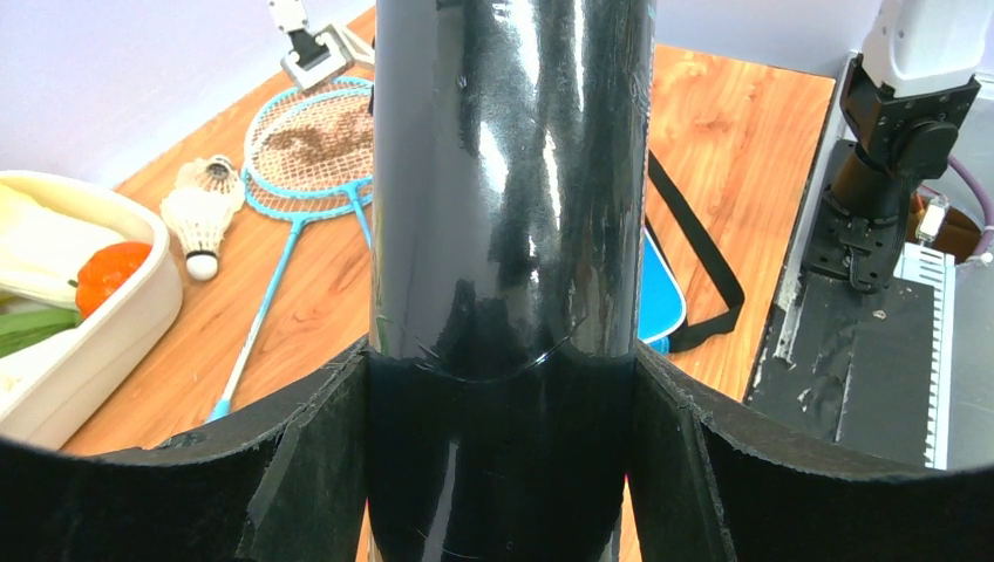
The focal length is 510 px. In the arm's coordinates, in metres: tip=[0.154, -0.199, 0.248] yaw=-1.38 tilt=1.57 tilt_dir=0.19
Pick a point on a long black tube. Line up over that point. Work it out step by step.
Long black tube: pixel (516, 76)
Where the gripper would land: (501, 345)
Gap right in the image: about 0.009 m
Gap up in the image: about 0.006 m
Image right, in the arm's axes = (cos(yaw), sin(yaw)) = (cos(-1.38), sin(-1.38)) = (0.190, -0.982)
Image up, in the arm's axes = (-sin(yaw), cos(yaw)) = (0.982, 0.190)
Move = gap right * image right + gap up * image up = 0.009 * (0.190, -0.982) + 0.006 * (0.982, 0.190) = (0.008, -0.008) m
Goal = tip + move = (0.154, -0.199) + (0.008, -0.008) = (0.162, -0.207) m
Length of the move = sqrt(0.008^2 + (-0.008)^2) = 0.011 m
Lined up before the move (within 0.02 m)? 0.011 < 0.02, so yes
